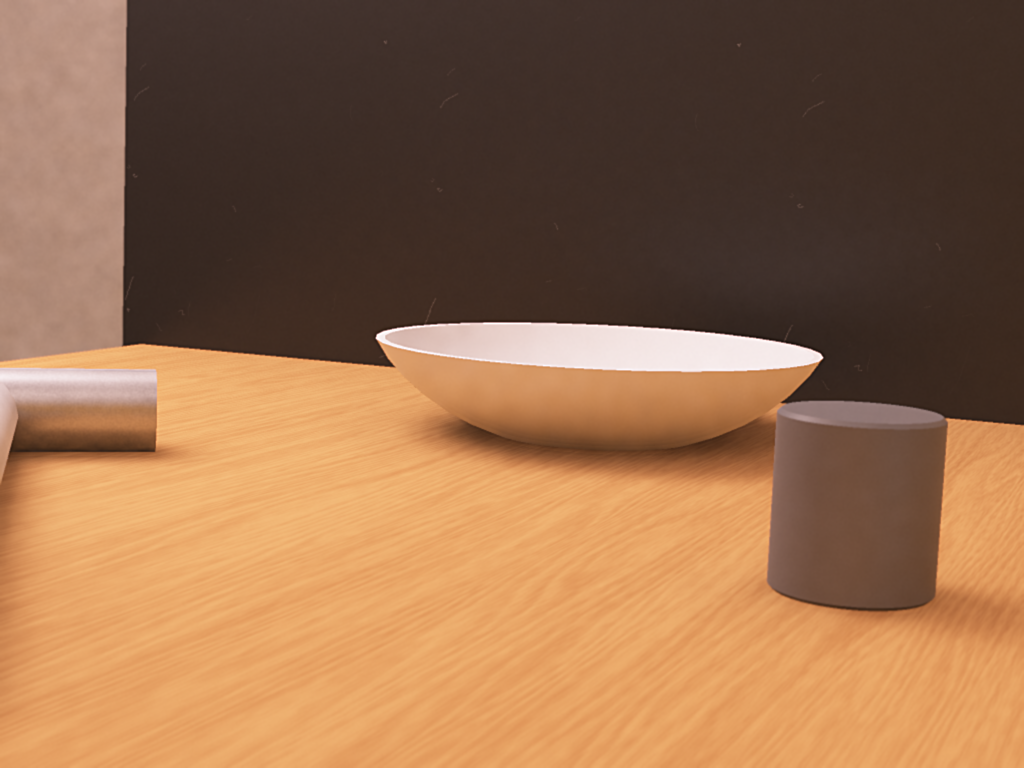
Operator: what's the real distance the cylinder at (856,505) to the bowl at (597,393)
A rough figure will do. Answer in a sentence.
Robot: A straight line from the cylinder at (856,505) to the bowl at (597,393) would be 18 centimeters long.
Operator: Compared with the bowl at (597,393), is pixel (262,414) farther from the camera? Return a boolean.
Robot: true
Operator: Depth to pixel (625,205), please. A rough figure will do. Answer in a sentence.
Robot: By my estimate, pixel (625,205) is 76 centimeters from the camera.
